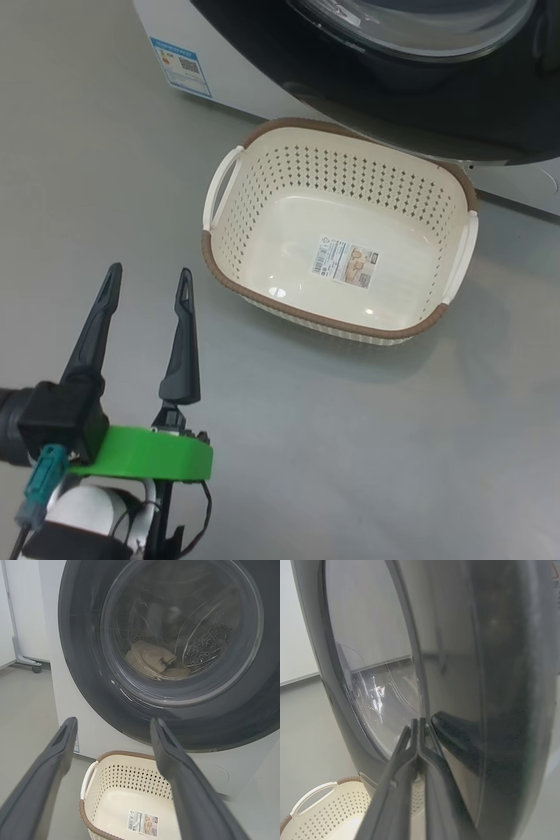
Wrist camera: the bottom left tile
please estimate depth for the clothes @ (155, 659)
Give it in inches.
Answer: About 23.9 inches
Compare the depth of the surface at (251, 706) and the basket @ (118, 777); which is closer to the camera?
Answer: The surface at (251, 706)
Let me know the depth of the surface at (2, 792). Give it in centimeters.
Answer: About 53.5 centimeters
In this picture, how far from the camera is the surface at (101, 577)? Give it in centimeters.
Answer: About 36.1 centimeters
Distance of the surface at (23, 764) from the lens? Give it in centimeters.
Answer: About 62.8 centimeters
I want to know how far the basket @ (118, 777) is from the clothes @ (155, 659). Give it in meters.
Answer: About 0.383 meters
